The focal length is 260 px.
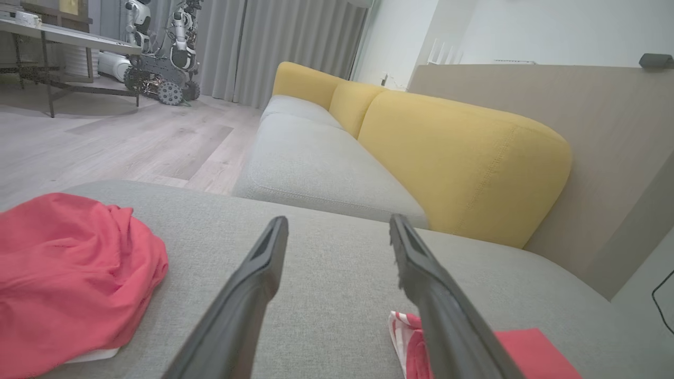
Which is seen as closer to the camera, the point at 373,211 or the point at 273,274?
the point at 273,274

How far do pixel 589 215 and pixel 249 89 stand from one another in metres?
3.536

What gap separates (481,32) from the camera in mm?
1627

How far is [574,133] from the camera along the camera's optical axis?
2.518 feet

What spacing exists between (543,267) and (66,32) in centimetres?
243.3

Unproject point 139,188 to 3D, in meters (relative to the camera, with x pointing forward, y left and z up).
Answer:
(0.413, 0.321, 0.001)

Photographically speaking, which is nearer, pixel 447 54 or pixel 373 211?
pixel 373 211

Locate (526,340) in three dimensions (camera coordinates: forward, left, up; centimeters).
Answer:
(26.8, -20.8, -16.5)

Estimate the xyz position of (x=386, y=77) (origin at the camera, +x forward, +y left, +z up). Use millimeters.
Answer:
(2266, -430, 962)

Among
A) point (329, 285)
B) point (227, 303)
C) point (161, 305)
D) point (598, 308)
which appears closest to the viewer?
point (227, 303)

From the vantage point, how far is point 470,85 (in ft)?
4.133

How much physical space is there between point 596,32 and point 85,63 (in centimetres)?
361.3

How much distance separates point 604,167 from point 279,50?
342.0 cm

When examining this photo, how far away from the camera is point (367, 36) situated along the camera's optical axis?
305.4 centimetres

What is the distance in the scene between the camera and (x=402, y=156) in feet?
3.557

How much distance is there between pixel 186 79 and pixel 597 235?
10.314ft

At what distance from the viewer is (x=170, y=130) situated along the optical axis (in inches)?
69.42

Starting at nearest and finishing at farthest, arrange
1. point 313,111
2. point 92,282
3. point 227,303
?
point 227,303, point 92,282, point 313,111

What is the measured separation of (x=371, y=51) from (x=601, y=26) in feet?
7.044

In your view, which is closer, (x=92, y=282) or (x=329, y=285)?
(x=92, y=282)

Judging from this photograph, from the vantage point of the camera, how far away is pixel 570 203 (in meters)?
0.736

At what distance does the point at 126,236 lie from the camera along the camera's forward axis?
0.827 ft

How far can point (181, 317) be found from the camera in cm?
22.4
